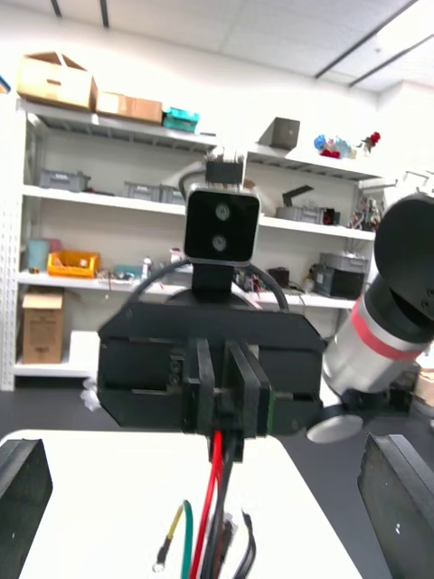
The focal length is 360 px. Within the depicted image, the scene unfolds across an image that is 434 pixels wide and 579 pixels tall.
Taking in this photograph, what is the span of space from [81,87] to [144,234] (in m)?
1.078

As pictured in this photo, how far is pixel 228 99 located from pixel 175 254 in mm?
1274

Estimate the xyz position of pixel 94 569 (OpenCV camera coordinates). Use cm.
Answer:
(-19.5, 46.1, 57.4)

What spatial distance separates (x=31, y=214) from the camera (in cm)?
251.8

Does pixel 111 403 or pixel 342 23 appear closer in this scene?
pixel 111 403

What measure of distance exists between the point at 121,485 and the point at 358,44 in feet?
9.490

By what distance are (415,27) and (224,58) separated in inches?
50.52

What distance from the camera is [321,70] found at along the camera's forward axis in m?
2.755

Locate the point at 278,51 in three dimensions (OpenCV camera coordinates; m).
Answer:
(0.469, -1.741, 2.576)

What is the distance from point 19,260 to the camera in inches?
91.33

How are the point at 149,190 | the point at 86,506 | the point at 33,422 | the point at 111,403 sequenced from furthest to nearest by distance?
the point at 149,190 → the point at 33,422 → the point at 86,506 → the point at 111,403

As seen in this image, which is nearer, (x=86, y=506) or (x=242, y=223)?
(x=242, y=223)

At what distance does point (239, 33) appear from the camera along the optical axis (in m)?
2.446

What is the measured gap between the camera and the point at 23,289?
242.1 cm

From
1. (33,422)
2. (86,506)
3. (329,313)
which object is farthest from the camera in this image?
(329,313)

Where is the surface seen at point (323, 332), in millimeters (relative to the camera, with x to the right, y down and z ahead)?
(1010, 410, 3279)

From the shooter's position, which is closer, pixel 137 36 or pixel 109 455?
pixel 109 455

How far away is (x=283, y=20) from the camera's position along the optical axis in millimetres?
2256

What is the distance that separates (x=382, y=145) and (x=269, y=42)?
1179 mm

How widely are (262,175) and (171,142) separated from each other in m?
0.804

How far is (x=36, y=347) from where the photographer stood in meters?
2.448

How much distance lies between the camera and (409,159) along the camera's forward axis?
2.861 meters

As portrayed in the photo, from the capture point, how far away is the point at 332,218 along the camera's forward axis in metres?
2.947
